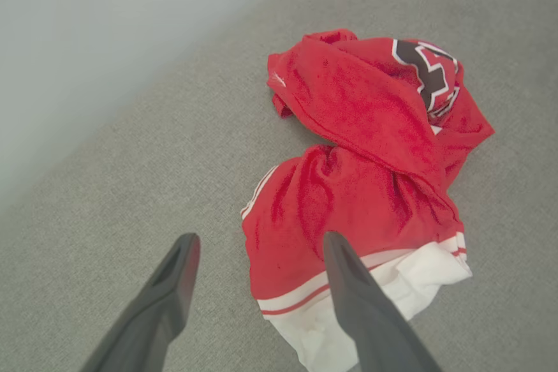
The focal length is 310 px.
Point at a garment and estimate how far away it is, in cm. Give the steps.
Location: (373, 91)
Opposite edges: (253, 195), (463, 228)
Size in the image = sqrt((463 - 253)^2 + (228 - 195)^2) = 213 px
Real size ≈ 16.3 cm
Distance from the camera = focal length * real size / size in the image = 310 * 16.3 / 213 = 23.7 cm
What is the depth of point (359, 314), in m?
0.08
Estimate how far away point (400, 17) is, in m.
0.35
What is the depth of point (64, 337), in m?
0.27
